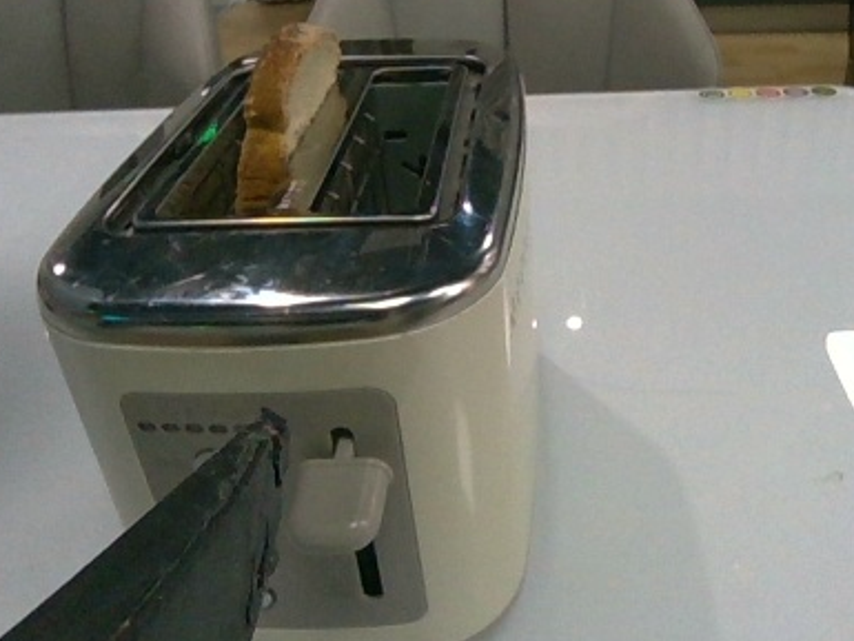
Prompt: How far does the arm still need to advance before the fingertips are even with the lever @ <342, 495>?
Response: 4 inches more.

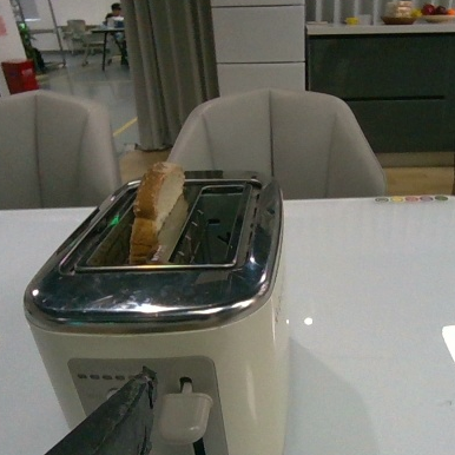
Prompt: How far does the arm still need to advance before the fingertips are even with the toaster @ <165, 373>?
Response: 5 inches more.

